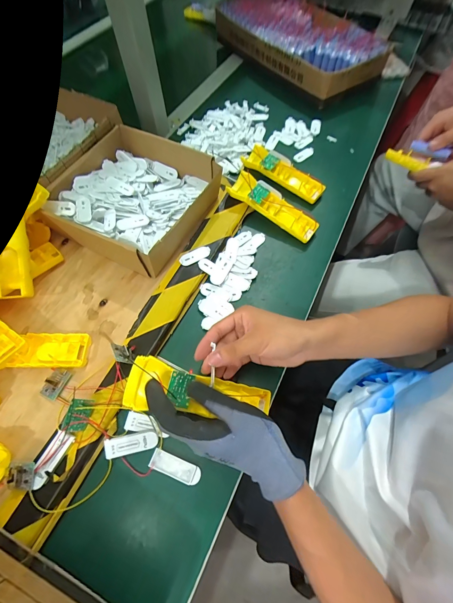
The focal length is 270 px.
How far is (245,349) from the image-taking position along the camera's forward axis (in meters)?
0.298

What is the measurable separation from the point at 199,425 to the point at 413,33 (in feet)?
4.430

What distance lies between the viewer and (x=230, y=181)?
513 millimetres

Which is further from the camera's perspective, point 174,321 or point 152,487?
point 174,321

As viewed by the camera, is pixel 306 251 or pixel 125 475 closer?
pixel 125 475

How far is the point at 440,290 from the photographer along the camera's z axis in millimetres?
563

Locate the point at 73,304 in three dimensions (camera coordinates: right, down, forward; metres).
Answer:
(-0.219, 0.005, 0.393)

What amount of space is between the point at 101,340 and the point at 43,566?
22.3 cm

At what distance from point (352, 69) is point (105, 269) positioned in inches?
26.80

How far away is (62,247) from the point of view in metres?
0.440

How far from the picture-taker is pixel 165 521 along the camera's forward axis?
0.968ft

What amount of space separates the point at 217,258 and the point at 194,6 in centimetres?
96.0

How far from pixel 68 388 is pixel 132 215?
263mm

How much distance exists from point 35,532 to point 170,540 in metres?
0.136

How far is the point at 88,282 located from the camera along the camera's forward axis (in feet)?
1.344

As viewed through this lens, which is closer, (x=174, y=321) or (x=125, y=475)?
(x=125, y=475)

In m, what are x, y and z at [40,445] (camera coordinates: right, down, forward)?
(-0.210, 0.162, 0.309)

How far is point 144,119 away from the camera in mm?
539

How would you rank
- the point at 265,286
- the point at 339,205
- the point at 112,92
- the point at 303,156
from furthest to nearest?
the point at 112,92 > the point at 303,156 > the point at 339,205 > the point at 265,286

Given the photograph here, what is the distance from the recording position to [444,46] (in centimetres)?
121.7

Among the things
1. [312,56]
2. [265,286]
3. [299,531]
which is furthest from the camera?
[312,56]

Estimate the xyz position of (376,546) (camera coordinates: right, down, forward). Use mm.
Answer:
(169, 276, 309)

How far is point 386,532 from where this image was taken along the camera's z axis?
0.310 meters
